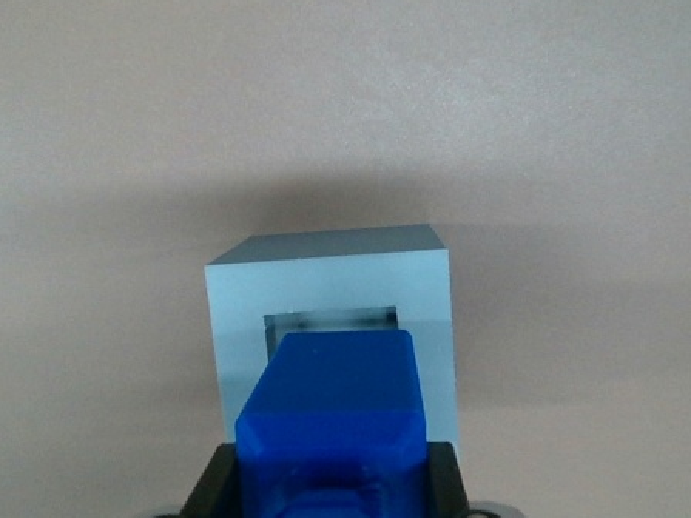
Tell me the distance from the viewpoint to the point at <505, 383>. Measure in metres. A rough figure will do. 0.31 metres.
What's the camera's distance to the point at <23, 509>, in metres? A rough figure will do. 0.33 metres.
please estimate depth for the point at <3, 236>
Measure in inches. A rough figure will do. 12 inches.
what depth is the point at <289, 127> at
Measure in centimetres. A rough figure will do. 29 centimetres.
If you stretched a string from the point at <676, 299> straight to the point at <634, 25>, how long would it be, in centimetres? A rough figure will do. 14 centimetres.
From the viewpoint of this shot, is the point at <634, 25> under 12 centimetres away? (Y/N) N.
